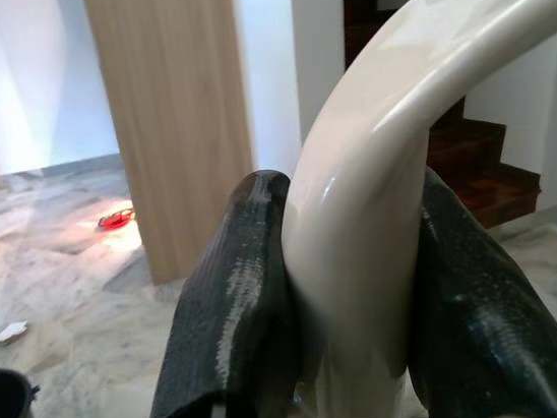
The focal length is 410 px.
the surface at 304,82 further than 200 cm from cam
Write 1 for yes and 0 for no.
0
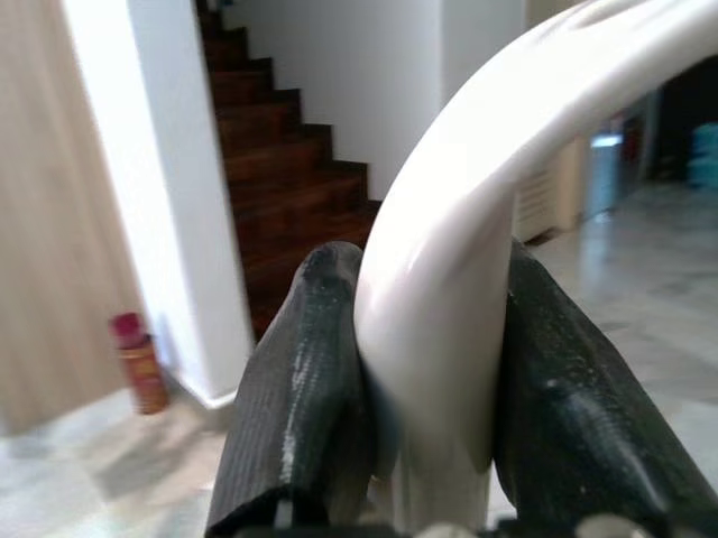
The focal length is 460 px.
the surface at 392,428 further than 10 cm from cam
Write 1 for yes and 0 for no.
0
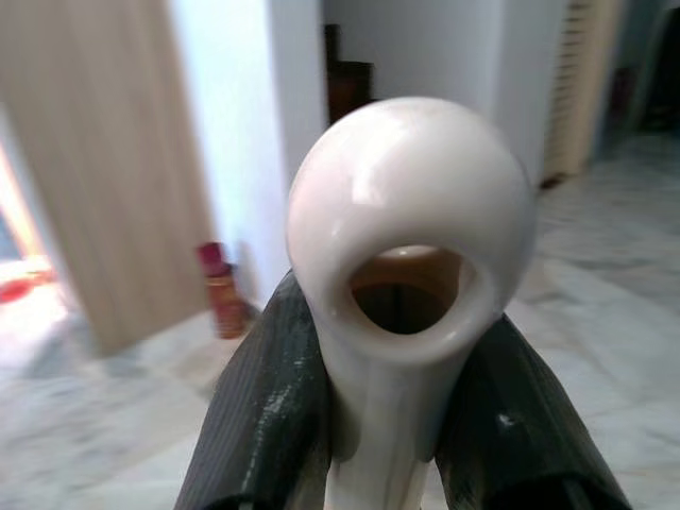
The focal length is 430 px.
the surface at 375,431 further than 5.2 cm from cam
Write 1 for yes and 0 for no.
1
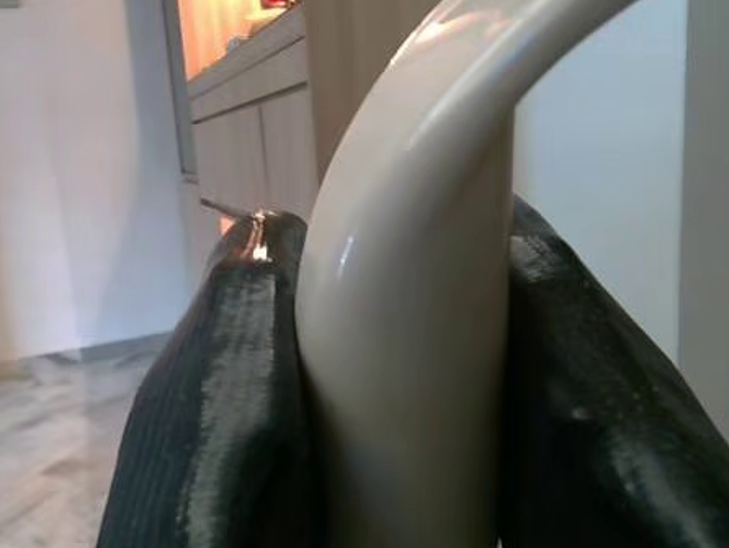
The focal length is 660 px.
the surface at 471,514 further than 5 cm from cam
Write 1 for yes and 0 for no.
1
